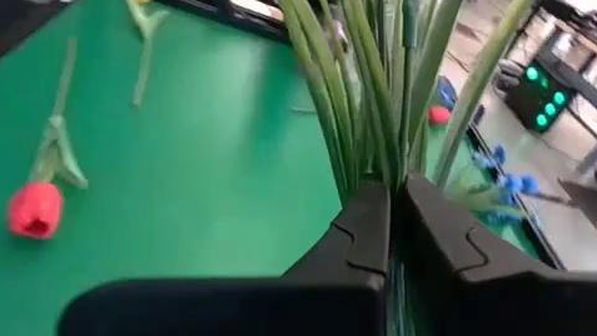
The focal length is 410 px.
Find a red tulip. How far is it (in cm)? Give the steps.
Position in the image: (36, 203)
Opposite edges: (35, 182), (35, 237)
Apparent span = 237 - 182 = 55 px
Real span ≈ 4.3 cm
Distance from the camera = focal length × real span / apparent span = 410 × 4.3 / 55 = 32.1 cm
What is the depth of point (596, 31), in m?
3.745
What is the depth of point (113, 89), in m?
0.496
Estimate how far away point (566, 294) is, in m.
0.038
